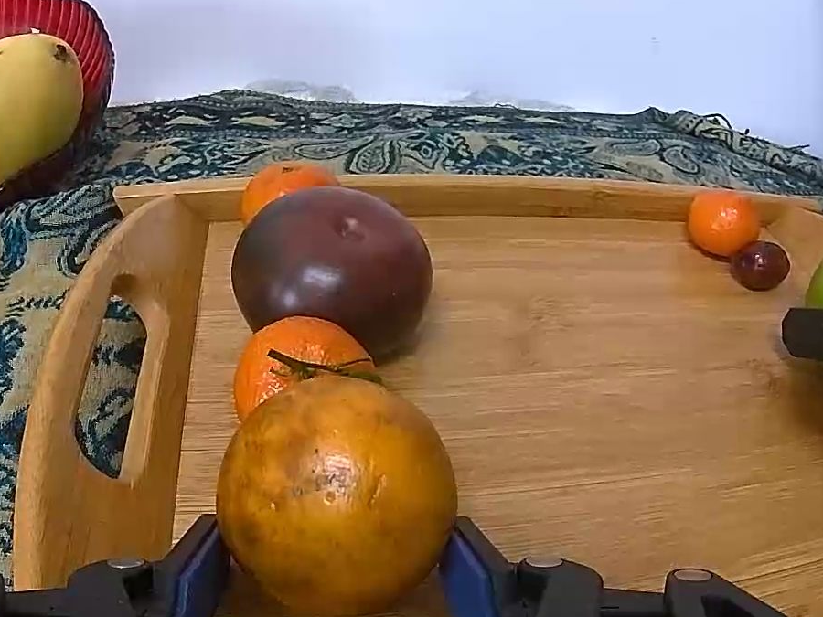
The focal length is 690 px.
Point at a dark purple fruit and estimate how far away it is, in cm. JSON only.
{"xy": [332, 271], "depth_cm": 20.3}
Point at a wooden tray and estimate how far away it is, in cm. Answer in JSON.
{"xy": [568, 411], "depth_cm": 21.2}
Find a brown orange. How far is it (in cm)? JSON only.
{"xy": [336, 497], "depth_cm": 13.0}
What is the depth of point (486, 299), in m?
0.257
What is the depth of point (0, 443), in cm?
20.0
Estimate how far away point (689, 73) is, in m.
0.547
